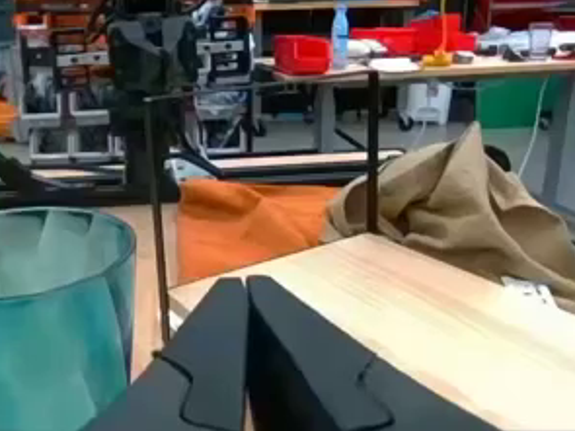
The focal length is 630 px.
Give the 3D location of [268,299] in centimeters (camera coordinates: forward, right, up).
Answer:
(9.5, -0.3, -1.2)

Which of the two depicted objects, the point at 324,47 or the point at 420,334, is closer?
the point at 420,334

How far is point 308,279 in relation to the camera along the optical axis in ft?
1.531

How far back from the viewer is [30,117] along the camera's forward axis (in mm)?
2256

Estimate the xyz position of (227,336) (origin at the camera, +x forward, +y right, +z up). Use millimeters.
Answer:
(80, -8, -15)

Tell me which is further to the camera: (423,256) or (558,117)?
(558,117)

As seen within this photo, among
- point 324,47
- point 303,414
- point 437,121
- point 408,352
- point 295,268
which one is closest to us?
point 303,414

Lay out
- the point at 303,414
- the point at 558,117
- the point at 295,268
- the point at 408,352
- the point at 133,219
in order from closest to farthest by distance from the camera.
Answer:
the point at 303,414 < the point at 408,352 < the point at 295,268 < the point at 133,219 < the point at 558,117

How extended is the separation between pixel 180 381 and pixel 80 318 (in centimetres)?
14.6

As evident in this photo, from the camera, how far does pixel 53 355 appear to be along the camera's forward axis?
19.8 cm

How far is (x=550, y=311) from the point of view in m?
0.432

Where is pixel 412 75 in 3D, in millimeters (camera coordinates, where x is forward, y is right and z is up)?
(2481, 459, 533)

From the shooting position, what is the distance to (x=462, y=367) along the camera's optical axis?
14.52 inches

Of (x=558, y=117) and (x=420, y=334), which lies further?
(x=558, y=117)

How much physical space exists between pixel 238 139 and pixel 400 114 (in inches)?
113.58

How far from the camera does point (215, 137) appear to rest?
2408mm

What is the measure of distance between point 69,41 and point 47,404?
2.268 m

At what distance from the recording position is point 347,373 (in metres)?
0.072

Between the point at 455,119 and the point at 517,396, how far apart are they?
499.3cm

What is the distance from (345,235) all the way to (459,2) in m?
5.110

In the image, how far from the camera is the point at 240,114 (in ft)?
7.961

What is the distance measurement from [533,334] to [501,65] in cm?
246.1

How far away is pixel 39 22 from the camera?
7.382 feet
